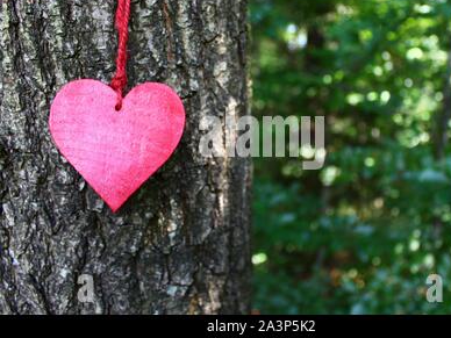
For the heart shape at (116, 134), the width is 0.077 m.
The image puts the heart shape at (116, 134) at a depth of 0.523 m.
